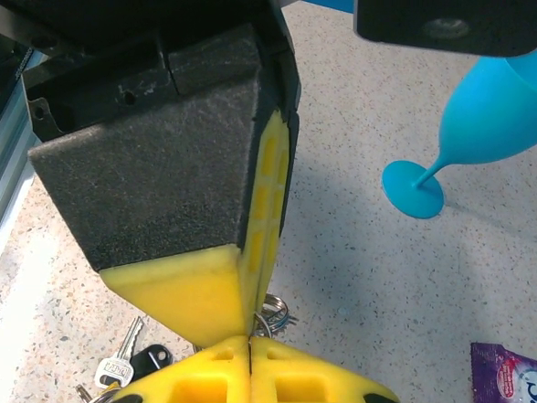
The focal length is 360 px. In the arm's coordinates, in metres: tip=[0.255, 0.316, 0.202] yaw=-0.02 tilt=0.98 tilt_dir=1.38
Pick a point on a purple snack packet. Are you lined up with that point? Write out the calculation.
Purple snack packet: pixel (503, 375)
Where the gripper would land if lowered straight down: (188, 394)
Gap right in the image ≈ 0.258 m
Gap up in the image ≈ 0.015 m
Image right, in the arm's axes = (cos(yaw), sin(yaw)) = (cos(-0.02), sin(-0.02)) = (1.000, -0.020)
Image up, in the arm's axes = (-sin(yaw), cos(yaw)) = (0.020, 1.000)
Move = gap right * image right + gap up * image up = 0.258 * (1.000, -0.020) + 0.015 * (0.020, 1.000) = (0.258, 0.010) m
New position = tip + move = (0.255, 0.316) + (0.258, 0.010) = (0.513, 0.326) m
Distance to move = sqrt(0.258^2 + 0.010^2) = 0.258 m
Lined up (within 0.02 m)? 0.258 >= 0.02, so no
